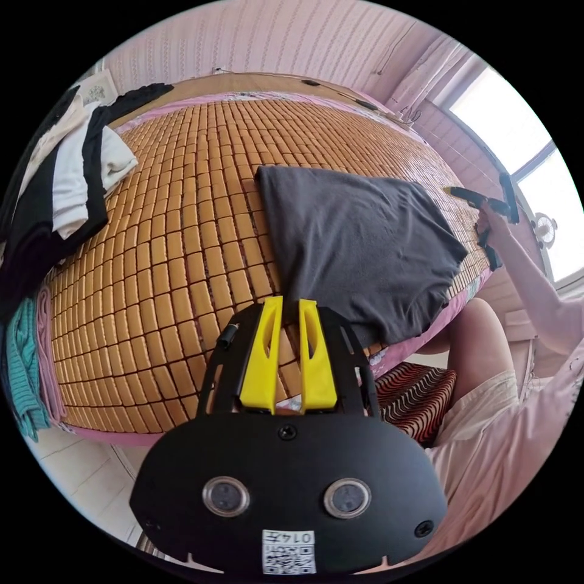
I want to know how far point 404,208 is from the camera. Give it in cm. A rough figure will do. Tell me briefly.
The depth of point 404,208 is 35 cm.
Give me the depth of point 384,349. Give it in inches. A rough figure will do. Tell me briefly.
Point 384,349 has a depth from the camera of 10 in.
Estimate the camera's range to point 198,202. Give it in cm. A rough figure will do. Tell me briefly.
The depth of point 198,202 is 23 cm.
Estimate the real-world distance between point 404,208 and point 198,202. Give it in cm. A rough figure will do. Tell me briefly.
Point 198,202 lies at a distance from point 404,208 of about 46 cm.
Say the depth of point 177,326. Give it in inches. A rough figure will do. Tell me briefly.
The depth of point 177,326 is 7 in.
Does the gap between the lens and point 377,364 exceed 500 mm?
No
